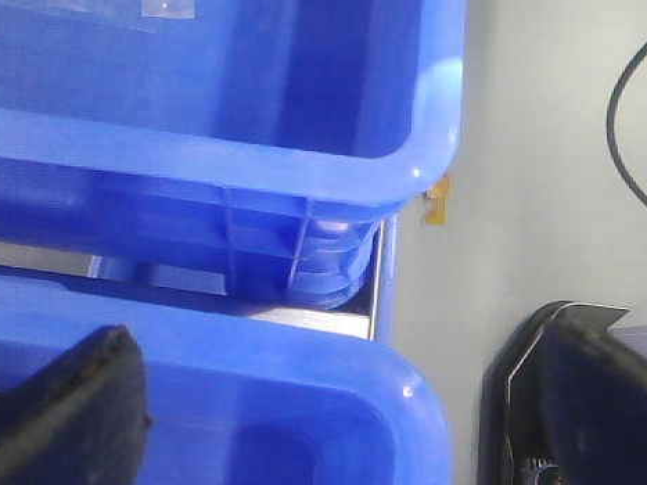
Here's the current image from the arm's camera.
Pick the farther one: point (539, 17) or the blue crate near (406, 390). point (539, 17)
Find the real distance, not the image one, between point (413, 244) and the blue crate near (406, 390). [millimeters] 1046
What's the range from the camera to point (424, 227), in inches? 48.6
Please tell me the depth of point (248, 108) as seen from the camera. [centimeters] 40.7
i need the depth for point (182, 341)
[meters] 0.193
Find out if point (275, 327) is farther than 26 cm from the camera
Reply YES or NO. NO.
